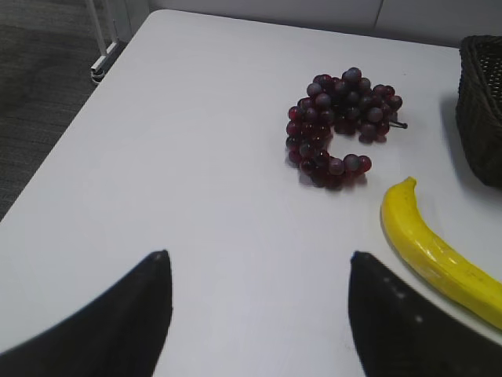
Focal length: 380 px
What side-to-side motion aligns the claw with the grape at column 314, row 89 (centimeters)? Tell me briefly.
7.2 centimeters right, roughly.
Vertically, in the gripper's view, how far is the grape at column 314, row 89 from the jaws' center line (centimeters)? Tell me briefly.
About 0.7 centimeters up.
What's the along-axis gap between the gripper tips and the grape at column 314, row 89 (centimeters)? Tell me briefly.
The grape at column 314, row 89: 38.9 centimeters.
